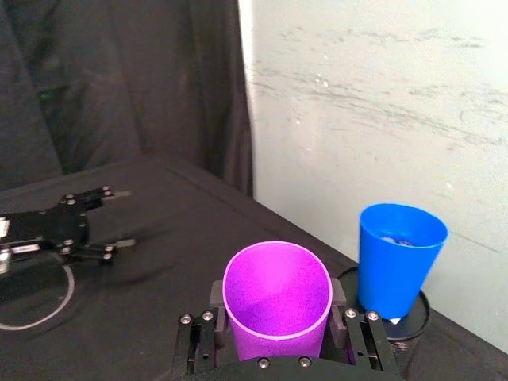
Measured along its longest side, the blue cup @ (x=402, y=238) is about 9 cm.
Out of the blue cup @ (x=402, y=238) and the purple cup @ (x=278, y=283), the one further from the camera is the blue cup.
